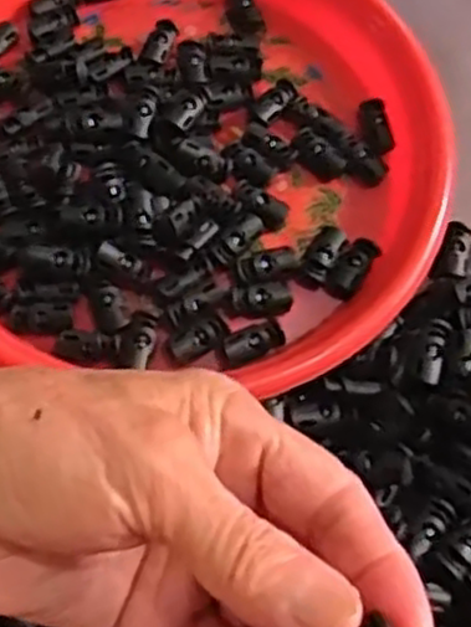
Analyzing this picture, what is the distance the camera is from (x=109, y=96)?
405 millimetres

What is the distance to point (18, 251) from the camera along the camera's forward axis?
1.207ft

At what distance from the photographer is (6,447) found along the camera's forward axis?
0.192 metres

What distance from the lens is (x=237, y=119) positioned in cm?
41.2

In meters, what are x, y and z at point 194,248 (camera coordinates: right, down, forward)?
(-0.019, -0.029, 0.374)

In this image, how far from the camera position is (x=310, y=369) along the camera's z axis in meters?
0.349

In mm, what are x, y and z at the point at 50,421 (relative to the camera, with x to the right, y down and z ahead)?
(-42, 24, 194)

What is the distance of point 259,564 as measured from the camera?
0.627 ft

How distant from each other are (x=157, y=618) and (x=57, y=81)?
0.878 feet

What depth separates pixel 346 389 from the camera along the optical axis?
352 mm

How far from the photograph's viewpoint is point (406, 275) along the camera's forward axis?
1.200 feet

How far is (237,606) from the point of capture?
19.2cm

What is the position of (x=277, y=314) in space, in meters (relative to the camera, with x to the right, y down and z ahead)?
(0.017, -0.001, 0.377)

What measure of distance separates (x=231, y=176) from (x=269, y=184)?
0.69 inches

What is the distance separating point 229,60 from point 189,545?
0.285 m
